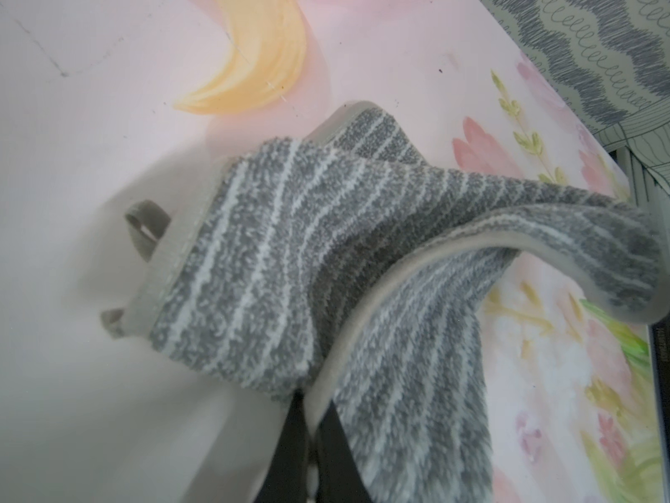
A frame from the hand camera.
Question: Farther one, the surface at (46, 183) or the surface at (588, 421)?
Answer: The surface at (588, 421).

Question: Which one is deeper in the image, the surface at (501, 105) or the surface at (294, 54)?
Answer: The surface at (501, 105).

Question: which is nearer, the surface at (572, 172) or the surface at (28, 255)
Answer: The surface at (28, 255).

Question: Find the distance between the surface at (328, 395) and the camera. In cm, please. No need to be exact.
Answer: Approximately 9 centimeters.

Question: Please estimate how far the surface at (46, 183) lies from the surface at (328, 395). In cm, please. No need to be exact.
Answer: Approximately 12 centimeters.

